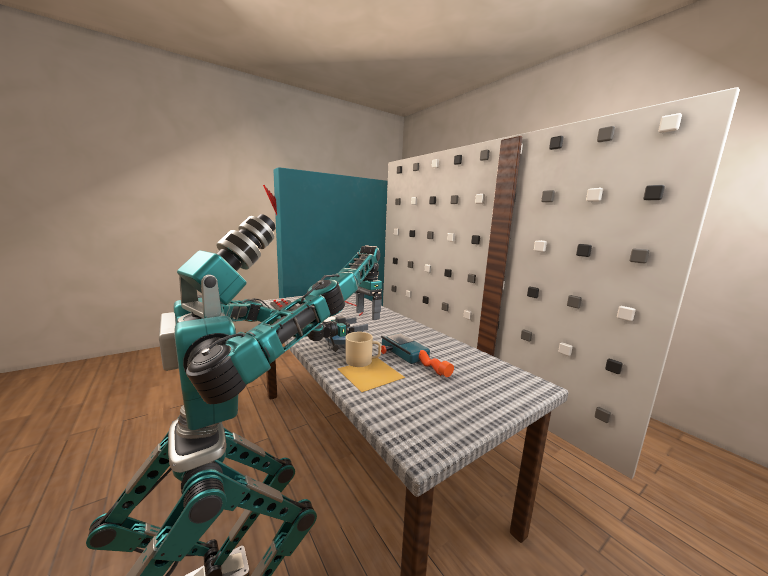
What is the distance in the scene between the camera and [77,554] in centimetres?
115.5

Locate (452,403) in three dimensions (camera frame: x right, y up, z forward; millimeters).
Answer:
(224, -378, 984)

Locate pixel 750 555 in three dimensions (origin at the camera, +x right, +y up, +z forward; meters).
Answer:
(1.517, -1.107, 1.244)

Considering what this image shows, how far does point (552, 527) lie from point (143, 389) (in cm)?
269.7

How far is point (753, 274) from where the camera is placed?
1.68m

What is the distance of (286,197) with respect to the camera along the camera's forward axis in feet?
7.10

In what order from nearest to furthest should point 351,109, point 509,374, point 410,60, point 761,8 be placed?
point 509,374 → point 761,8 → point 410,60 → point 351,109

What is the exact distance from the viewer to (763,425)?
1.71m

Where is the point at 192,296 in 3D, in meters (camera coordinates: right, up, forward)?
(-0.507, -0.022, 0.795)

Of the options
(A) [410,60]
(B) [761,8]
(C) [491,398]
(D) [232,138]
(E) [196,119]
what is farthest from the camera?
(D) [232,138]

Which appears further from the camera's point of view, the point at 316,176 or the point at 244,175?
the point at 244,175

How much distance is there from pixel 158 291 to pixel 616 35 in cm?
419.8

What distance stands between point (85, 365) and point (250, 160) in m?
2.32

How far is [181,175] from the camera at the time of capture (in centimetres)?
275.1

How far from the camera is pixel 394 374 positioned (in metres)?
1.15

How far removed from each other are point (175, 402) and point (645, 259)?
9.170 ft

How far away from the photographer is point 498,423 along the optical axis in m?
0.90

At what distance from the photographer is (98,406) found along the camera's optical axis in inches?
79.38

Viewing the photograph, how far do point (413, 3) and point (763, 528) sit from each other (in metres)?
3.27

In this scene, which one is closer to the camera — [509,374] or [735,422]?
[509,374]

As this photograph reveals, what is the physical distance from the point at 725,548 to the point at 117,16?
4530 millimetres

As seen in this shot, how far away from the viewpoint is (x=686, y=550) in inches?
49.35

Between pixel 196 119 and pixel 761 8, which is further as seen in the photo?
pixel 196 119
